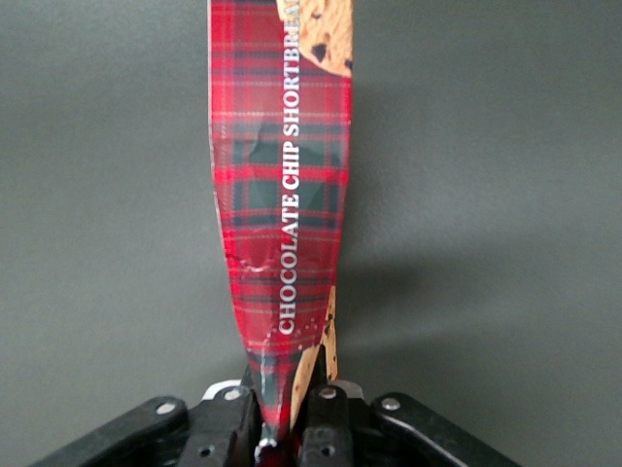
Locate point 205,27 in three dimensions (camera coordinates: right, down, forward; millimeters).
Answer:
(-50, -97, 172)

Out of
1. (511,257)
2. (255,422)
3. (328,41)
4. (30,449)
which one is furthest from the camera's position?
(30,449)

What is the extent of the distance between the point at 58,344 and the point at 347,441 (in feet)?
0.525

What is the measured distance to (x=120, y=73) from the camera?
17.6cm

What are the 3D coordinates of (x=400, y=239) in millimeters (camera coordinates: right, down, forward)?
(37, 1, 162)

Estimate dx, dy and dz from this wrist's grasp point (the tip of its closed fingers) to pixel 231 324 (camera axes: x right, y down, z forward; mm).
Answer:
(-24, -14, 4)

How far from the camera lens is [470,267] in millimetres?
158

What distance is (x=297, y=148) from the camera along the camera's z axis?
8.2 centimetres

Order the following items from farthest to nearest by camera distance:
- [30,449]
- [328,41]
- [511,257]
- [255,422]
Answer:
[30,449] → [511,257] → [255,422] → [328,41]

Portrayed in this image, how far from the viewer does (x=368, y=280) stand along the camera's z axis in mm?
163

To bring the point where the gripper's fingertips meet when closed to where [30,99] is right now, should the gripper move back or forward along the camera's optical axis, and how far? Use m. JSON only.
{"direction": "forward", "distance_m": 0.019}

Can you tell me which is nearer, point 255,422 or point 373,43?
point 255,422

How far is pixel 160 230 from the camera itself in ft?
0.564

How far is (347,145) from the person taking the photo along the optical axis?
3.26 inches

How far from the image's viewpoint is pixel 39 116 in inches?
7.15

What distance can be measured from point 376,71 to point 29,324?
0.663ft

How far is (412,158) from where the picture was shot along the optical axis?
0.162 metres

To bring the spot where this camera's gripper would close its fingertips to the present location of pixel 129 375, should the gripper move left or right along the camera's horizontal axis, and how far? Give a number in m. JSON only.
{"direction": "left", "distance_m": 0.074}

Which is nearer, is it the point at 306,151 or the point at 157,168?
the point at 306,151

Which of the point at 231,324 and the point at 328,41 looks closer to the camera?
the point at 328,41

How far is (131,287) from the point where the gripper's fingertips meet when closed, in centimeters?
7.9

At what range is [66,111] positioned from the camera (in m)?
0.180

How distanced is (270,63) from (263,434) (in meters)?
0.092

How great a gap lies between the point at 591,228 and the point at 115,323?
0.698 ft

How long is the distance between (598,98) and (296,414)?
168 millimetres

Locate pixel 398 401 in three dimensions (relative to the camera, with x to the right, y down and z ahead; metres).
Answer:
(0.024, 0.047, 0.108)

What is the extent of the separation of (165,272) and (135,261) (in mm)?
16
